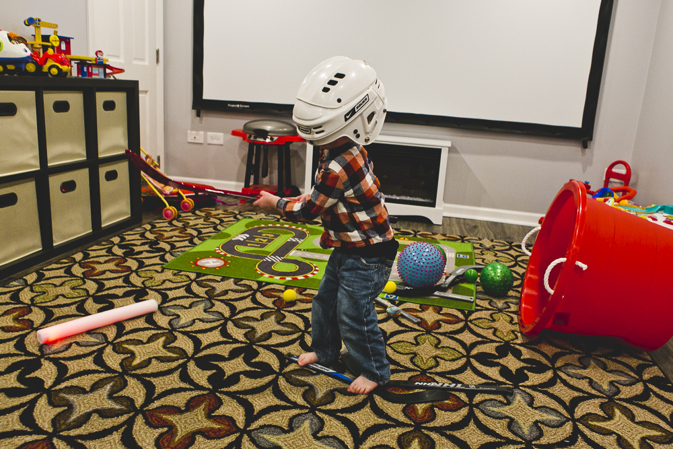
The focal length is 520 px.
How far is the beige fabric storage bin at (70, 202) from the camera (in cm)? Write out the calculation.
Opposite edges: (68, 171), (72, 238)
Real size: about 32.6 cm
Size in pixels = sqrt((72 - 68)^2 + (238 - 171)^2) = 67 px
Distance = focal length * real size / size in pixels = 520 * 32.6 / 67 = 253.0 cm
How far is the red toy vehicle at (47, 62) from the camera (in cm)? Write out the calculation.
Opposite edges: (26, 64), (70, 70)
Real size: about 20.0 cm
Size in pixels = sqrt((70 - 26)^2 + (70 - 64)^2) = 44 px
Distance = focal length * real size / size in pixels = 520 * 20.0 / 44 = 236.4 cm
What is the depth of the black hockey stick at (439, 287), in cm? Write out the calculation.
Opposite edges: (401, 295), (482, 265)
Real size: about 37.2 cm
Size in pixels = sqrt((482 - 401)^2 + (295 - 265)^2) = 86 px
Distance = focal length * real size / size in pixels = 520 * 37.2 / 86 = 224.9 cm
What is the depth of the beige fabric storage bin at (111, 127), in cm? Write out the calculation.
Opposite edges: (111, 91), (112, 154)
Real size: about 33.5 cm
Size in pixels = sqrt((112 - 111)^2 + (154 - 91)^2) = 63 px
Distance = focal length * real size / size in pixels = 520 * 33.5 / 63 = 276.5 cm
